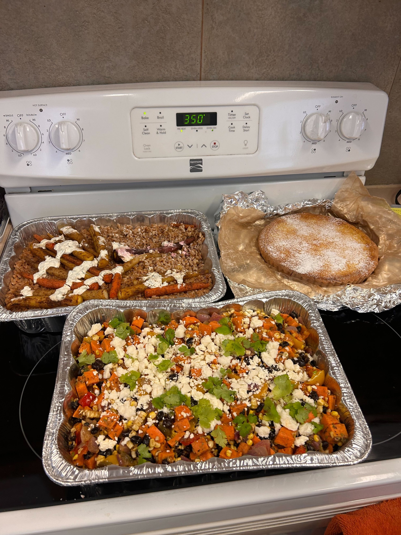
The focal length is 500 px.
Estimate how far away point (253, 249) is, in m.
1.080
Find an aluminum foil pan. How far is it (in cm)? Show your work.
Pixel: (149, 469)
Edges: (50, 407), (352, 394)
Apparent span = √((352 - 50)² + (407 - 394)²) = 302 px
True span ≈ 44.5 cm
Distance from the camera = focal length · true span / apparent span = 500 · 44.5 / 302 = 73.7 cm
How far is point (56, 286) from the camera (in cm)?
95.2
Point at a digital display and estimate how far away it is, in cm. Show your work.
Pixel: (197, 119)
Edges: (177, 120), (216, 118)
Apparent span = √((216 - 177)² + (120 - 118)²) = 39 px
True span ≈ 7.8 cm
Distance from the camera = focal length · true span / apparent span = 500 · 7.8 / 39 = 100.0 cm
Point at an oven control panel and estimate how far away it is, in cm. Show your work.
Pixel: (194, 131)
Edges: (132, 132), (258, 129)
Apparent span = √((258 - 132)² + (132 - 129)²) = 126 px
True span ≈ 25.1 cm
Distance from the camera = focal length · true span / apparent span = 500 · 25.1 / 126 = 99.6 cm
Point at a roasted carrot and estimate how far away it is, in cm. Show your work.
Pixel: (175, 289)
Edges: (145, 293), (209, 283)
Apparent span = √((209 - 145)² + (293 - 283)²) = 65 px
True span ≈ 12.5 cm
Distance from the camera = focal length · true span / apparent span = 500 · 12.5 / 65 = 96.2 cm
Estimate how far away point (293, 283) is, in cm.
99.4
